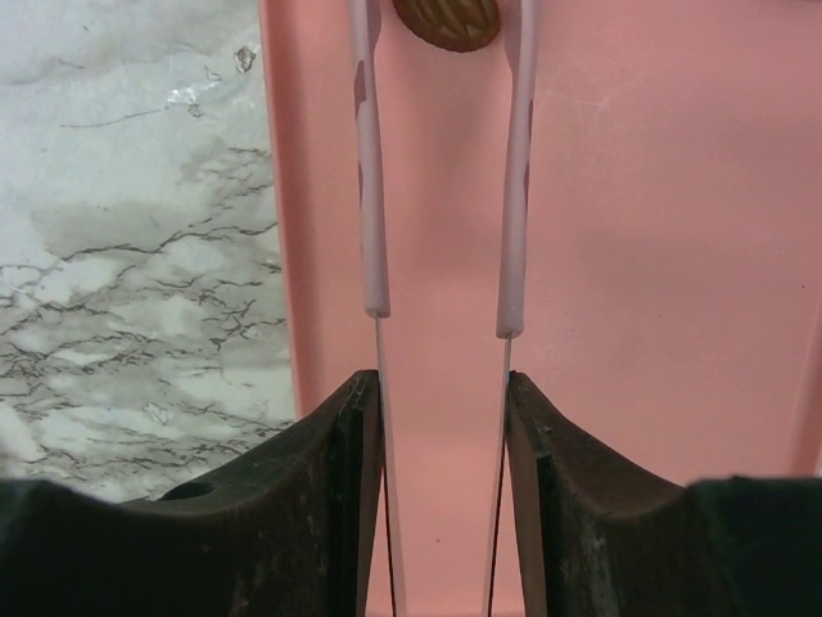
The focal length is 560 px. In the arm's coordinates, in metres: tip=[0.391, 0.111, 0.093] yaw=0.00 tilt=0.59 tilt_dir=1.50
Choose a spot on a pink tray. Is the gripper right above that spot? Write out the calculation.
Pink tray: pixel (719, 112)
Spot straight below the gripper: (442, 309)
Offset right in the picture ~ 0.102 m
Offset up in the picture ~ 0.073 m
Picture right, in the arm's axes = (cos(yaw), sin(yaw)) = (cos(0.00), sin(0.00)) = (1.000, 0.000)
Picture up, in the arm's axes = (-sin(yaw), cos(yaw)) = (0.000, 1.000)
Move = offset right * picture right + offset up * picture up = 0.102 * (1.000, 0.000) + 0.073 * (0.000, 1.000) = (0.102, 0.073) m
New position = tip + move = (0.391, 0.111) + (0.102, 0.073) = (0.493, 0.184) m
Length of the move = sqrt(0.102**2 + 0.073**2) = 0.125 m
Lined up (within 0.02 m)? 0.125 >= 0.02, so no
